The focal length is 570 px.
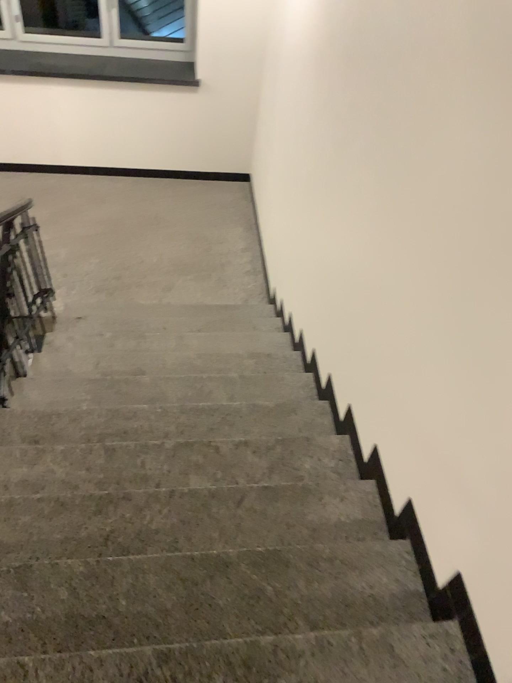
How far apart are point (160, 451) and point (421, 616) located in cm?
121

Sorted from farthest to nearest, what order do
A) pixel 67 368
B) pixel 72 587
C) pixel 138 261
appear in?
pixel 138 261 → pixel 67 368 → pixel 72 587

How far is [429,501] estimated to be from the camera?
1713 mm

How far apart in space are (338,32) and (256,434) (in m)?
1.89

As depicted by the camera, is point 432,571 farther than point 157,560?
No

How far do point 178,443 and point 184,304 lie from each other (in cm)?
189

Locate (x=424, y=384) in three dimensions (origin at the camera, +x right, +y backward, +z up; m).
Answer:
(0.52, -1.76, -0.15)

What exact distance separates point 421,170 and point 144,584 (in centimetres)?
151

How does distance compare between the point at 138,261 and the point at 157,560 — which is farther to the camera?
the point at 138,261

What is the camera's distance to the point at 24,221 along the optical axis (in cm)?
365

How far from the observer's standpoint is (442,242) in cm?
164

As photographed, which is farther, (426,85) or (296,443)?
(296,443)

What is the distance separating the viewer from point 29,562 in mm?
1744

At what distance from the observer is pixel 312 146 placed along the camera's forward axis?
313cm

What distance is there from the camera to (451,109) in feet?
5.22

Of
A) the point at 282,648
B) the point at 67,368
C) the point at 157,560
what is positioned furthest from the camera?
the point at 67,368

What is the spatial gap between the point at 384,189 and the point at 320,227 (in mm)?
888

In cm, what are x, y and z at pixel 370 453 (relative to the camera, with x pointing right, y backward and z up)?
(46, -227, -47)

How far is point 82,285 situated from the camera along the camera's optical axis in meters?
4.41

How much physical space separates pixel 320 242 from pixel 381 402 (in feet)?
3.69

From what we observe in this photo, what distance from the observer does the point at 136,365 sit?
10.5 ft

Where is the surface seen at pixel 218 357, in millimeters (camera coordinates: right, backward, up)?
(-212, -3338, -135)

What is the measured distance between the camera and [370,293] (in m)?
2.22
